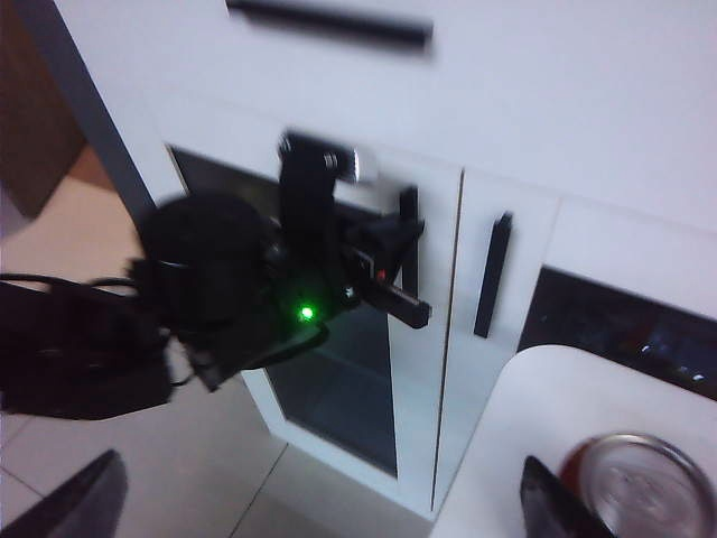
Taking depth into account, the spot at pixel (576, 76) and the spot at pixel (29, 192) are 1888 millimetres apart.
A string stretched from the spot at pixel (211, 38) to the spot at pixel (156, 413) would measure 1044 millimetres.
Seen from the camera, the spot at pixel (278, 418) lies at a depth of 1084 millimetres.
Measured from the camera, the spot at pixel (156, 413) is 1216 millimetres away.
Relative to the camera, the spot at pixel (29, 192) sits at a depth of 1702 millimetres.
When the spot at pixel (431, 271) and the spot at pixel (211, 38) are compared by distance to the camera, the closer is the spot at pixel (211, 38).
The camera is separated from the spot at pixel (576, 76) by 278 millimetres.
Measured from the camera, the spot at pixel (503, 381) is 370 millimetres away.
